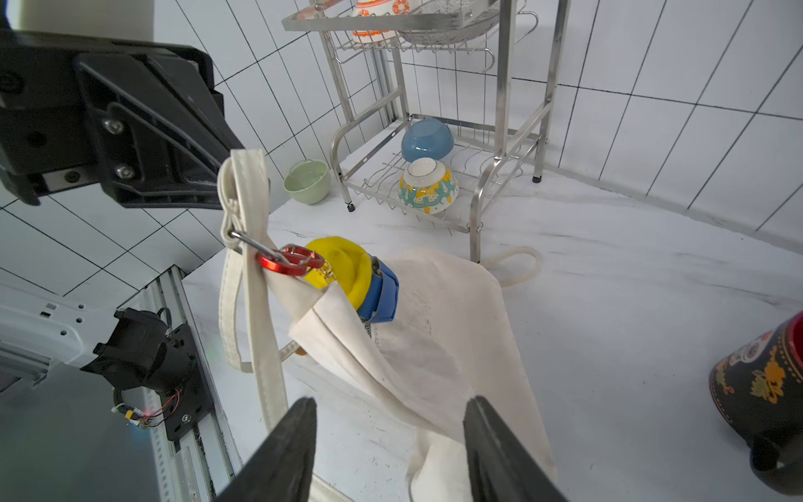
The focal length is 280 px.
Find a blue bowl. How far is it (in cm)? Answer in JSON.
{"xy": [428, 140], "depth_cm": 56.8}
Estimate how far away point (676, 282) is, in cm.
37.7
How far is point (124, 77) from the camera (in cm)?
11.3
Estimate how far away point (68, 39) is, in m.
0.108
